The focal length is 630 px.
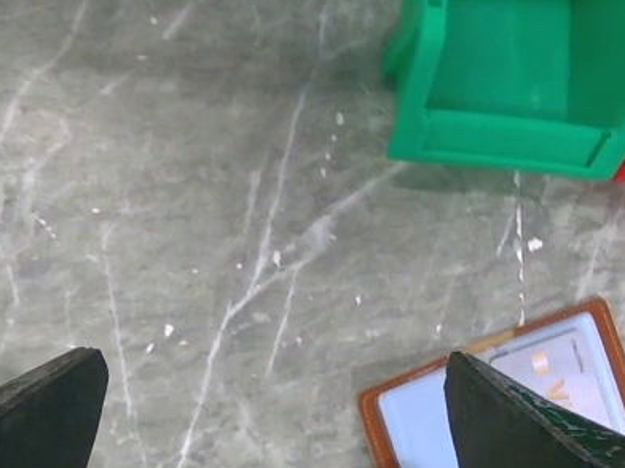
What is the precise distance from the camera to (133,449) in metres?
0.307

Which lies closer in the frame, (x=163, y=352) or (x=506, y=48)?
(x=163, y=352)

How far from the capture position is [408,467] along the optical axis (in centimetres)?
30.5

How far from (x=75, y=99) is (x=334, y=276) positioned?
16.3 cm

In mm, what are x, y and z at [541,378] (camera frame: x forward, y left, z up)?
(333, -123, -78)

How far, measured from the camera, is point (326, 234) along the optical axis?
336mm

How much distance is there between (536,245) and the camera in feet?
1.156

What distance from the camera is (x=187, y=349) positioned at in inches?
12.50

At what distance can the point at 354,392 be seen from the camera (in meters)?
0.327

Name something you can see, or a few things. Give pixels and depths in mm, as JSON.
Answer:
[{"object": "holder", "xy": [428, 452], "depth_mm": 310}, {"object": "pale card", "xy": [560, 378], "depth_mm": 341}]

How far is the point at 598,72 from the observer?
0.338 metres

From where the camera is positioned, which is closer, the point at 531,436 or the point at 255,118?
the point at 531,436

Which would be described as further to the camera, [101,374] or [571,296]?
[571,296]

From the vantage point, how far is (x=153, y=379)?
1.027ft

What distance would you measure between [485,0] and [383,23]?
61mm

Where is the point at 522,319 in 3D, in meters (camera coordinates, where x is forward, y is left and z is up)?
(0.346, -0.116, -0.048)

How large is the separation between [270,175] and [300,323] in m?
0.080
